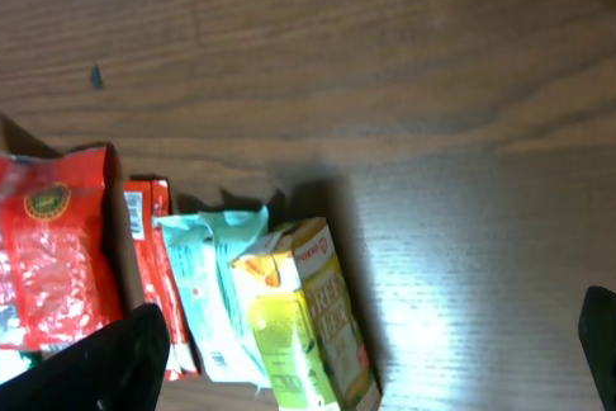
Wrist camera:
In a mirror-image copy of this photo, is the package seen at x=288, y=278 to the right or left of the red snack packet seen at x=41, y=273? left
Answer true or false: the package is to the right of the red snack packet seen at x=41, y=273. true
